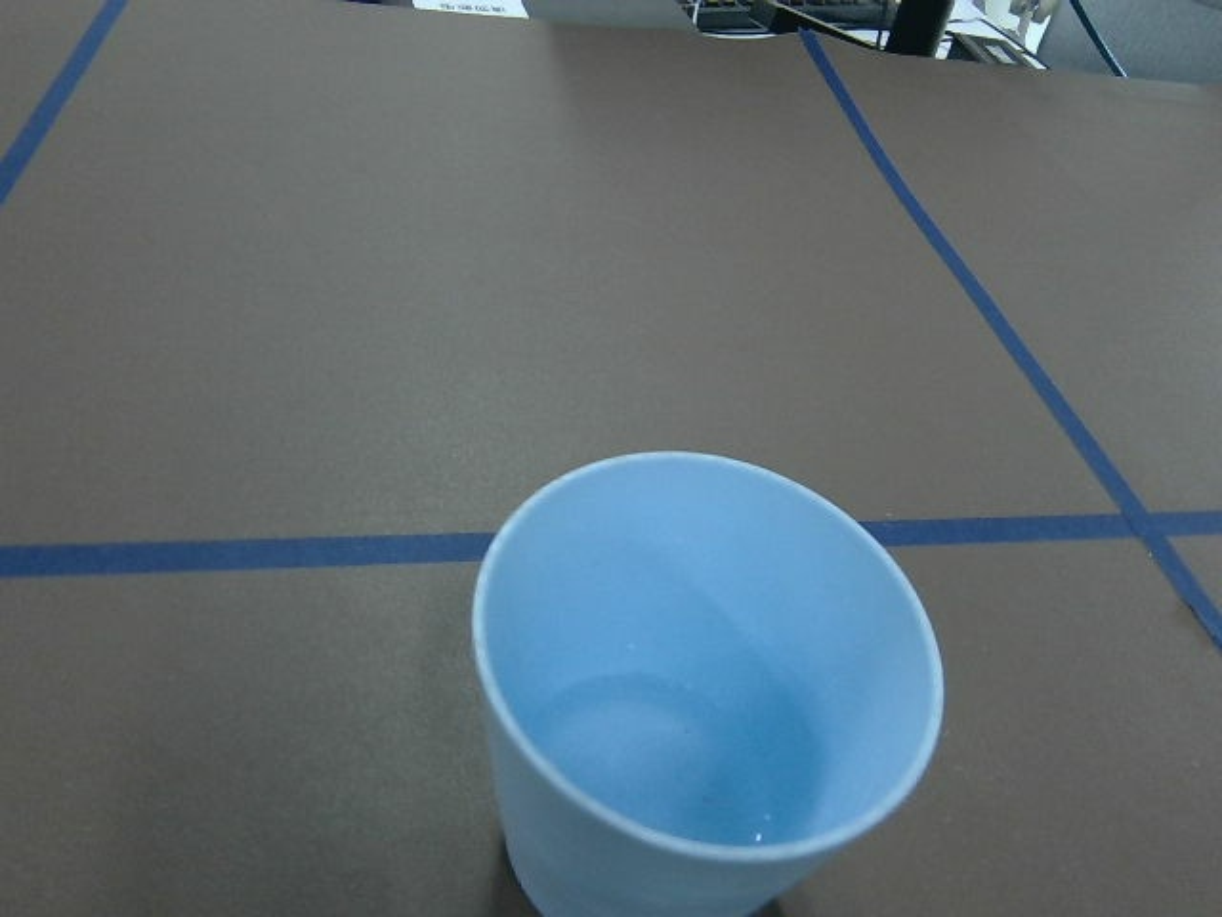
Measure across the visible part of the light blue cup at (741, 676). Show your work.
True span ≈ 7.5 cm
Edge pixels: (488, 716), (935, 647)
Span in pixels = √((935 − 488)² + (716 − 647)²) = 452 px
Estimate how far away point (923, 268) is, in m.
0.395
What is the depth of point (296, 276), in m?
0.322
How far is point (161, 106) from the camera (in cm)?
39.3
